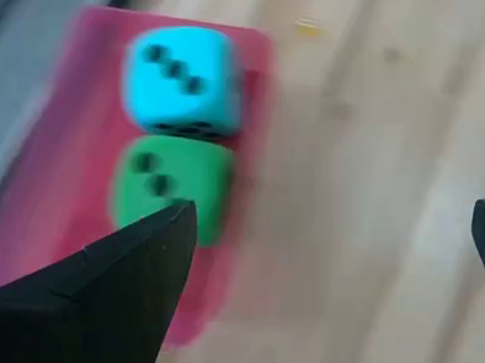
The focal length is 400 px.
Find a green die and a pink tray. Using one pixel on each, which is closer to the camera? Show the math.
Green die: pixel (172, 167), depth ≈ 29.8 cm
Pink tray: pixel (49, 211), depth ≈ 37.2 cm
Depths: 29.8 < 37.2
Closer: green die
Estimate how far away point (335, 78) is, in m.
0.392
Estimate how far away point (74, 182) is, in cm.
38.7
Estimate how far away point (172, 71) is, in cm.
31.6
